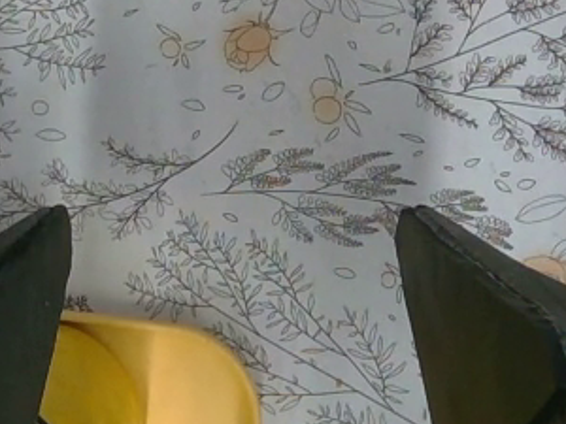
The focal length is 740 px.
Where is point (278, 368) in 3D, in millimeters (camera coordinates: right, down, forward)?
(-2, 58, 285)

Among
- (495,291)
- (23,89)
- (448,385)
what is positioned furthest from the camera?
(23,89)

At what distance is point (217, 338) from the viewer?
283 mm

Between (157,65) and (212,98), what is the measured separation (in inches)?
0.97

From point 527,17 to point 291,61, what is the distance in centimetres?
8.9

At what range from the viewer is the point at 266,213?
0.280m

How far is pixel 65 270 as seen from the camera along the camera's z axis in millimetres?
146

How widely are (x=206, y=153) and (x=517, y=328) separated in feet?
0.653

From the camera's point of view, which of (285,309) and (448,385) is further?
(285,309)

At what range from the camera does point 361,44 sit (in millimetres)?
275

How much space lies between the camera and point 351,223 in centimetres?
28.1

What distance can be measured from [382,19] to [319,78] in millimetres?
32

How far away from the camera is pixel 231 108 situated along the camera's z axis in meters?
0.277

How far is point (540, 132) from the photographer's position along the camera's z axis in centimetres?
27.9

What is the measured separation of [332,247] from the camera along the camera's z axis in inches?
11.08

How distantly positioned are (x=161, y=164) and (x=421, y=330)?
161mm

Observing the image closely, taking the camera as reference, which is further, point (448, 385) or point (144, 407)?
point (144, 407)

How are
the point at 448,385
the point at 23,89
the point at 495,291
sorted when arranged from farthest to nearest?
the point at 23,89 > the point at 448,385 > the point at 495,291

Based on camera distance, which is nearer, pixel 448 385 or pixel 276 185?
pixel 448 385

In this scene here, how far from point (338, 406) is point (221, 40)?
0.144 metres

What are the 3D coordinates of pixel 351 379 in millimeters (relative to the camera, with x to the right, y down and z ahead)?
(25, 62, 286)

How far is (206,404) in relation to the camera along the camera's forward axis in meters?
0.284

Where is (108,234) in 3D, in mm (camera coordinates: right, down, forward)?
(-66, 8, 280)
